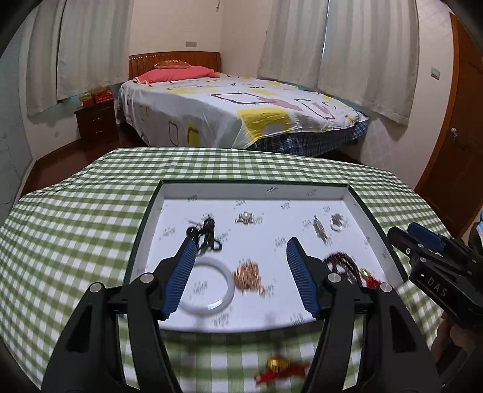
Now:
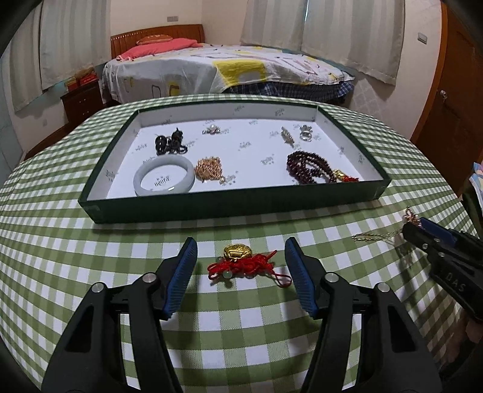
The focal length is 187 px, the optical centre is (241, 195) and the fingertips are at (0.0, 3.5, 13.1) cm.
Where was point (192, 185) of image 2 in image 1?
[232, 297]
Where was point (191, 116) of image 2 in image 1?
[221, 194]
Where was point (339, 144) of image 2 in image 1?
[366, 233]
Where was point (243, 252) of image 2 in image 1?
[282, 364]
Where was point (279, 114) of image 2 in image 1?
[310, 195]
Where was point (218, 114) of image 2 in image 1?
[249, 194]
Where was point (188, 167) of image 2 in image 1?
[227, 275]
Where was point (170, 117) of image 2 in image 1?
[198, 193]
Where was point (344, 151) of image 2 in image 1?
[369, 241]
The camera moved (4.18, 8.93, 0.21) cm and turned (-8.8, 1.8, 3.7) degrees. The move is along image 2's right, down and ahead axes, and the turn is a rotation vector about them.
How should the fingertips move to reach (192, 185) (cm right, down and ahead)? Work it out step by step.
In image 1: (232, 297)
Lens distortion: too large to triangulate
Estimated depth ~ 18.7 cm
Right of the camera ~ -5.1 cm
Down from the camera ~ -1.0 cm
From the fingertips = (right, down, depth) - fingertips = (-5.1, -1.0, 18.7) - (0.0, 3.5, 13.1) = (-5.1, -4.5, 5.6) cm
Between the fingers? no
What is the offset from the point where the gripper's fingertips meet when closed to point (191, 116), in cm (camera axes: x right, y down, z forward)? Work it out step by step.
In image 1: (221, 194)
Lens distortion: too large to triangulate
Estimated depth ~ 28.7 cm
Right of the camera ~ -8.5 cm
Down from the camera ~ -13.3 cm
From the fingertips = (right, down, depth) - fingertips = (-8.5, -13.3, 28.7) - (0.0, 3.5, 13.1) = (-8.5, -16.8, 15.6) cm
Between the fingers? no
